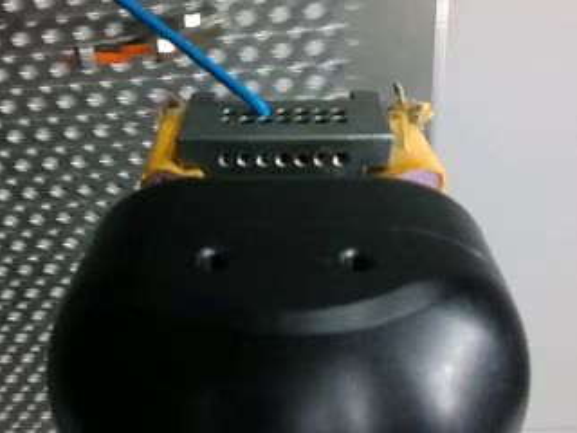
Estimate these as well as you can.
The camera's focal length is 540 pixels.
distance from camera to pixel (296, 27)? ~32.5cm.
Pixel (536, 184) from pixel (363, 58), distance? ~14.5cm.
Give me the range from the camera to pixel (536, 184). ~36.8cm.
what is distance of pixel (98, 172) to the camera ~36.8cm.
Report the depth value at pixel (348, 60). ~33.2cm.
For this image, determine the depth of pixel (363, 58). ~33.1cm.
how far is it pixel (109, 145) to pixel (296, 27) ~14.5cm.
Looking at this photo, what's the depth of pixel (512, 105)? ~34.6cm.
